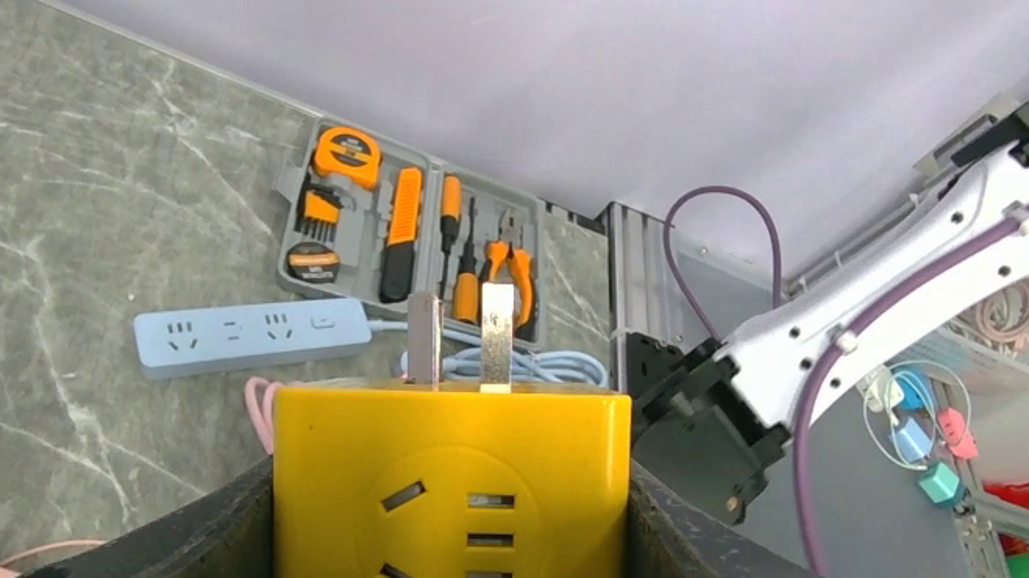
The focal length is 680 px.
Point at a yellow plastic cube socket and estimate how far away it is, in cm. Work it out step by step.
Location: (450, 488)
Opposite edges: (275, 558), (620, 565)
Size in the image = √((620 − 275)² + (565 − 558)²) = 345 px
Actual size ≈ 5.6 cm
Distance from the camera = focal length × actual size / size in the image = 680 × 5.6 / 345 = 11.0 cm
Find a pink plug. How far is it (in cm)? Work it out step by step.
Location: (961, 444)
Opposite edges: (944, 408), (967, 458)
Size in the image = √((967 − 944)² + (458 − 408)²) = 55 px
Actual size ≈ 7.1 cm
Distance from the camera = focal length × actual size / size in the image = 680 × 7.1 / 55 = 87.8 cm
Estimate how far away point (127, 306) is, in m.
0.507
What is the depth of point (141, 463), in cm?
46.2
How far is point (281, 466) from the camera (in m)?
0.109
